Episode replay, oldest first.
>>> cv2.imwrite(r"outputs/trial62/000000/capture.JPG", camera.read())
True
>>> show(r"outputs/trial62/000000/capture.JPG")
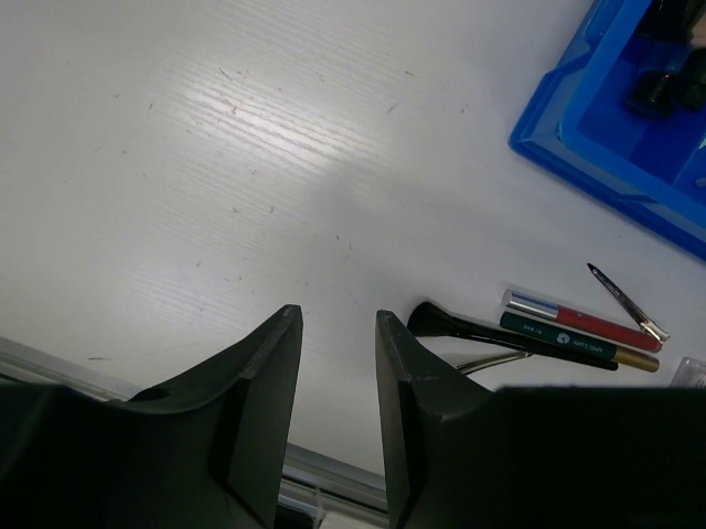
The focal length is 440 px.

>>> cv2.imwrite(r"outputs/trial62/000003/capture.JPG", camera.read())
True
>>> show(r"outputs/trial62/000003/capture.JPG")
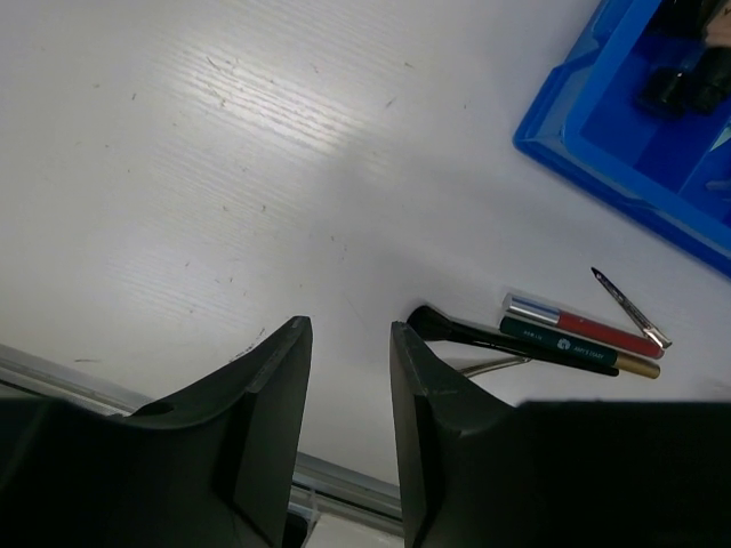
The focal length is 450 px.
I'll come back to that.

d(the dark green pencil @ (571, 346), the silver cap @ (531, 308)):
4.4 centimetres
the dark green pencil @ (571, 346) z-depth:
33.6 centimetres
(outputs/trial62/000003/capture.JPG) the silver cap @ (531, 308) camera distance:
32.9 centimetres
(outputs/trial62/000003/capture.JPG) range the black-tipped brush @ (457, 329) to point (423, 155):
12.8 centimetres
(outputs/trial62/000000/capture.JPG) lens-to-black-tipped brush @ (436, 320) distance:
32.7 centimetres
